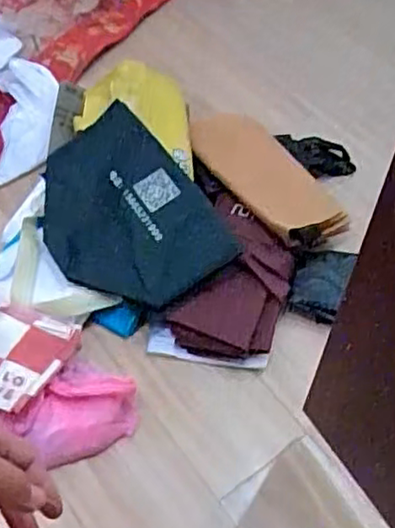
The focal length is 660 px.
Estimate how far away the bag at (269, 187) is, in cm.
94.6
